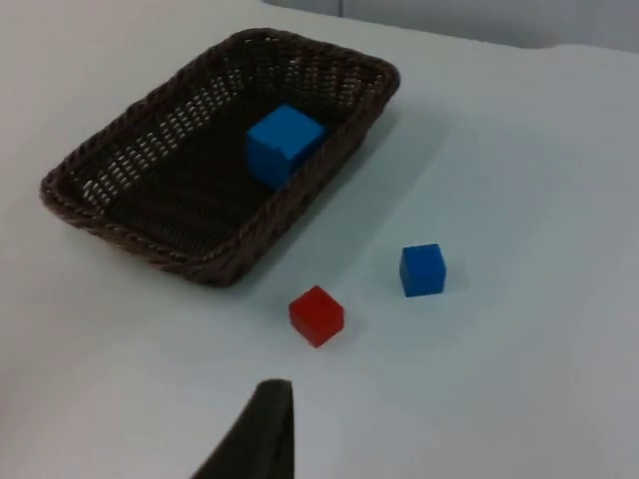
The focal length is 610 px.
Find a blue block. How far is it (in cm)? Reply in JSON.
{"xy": [287, 137], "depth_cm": 51.3}
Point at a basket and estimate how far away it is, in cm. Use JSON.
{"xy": [161, 184], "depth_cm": 56.1}
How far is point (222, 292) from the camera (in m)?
0.493
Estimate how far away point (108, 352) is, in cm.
46.1
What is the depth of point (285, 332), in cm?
46.5
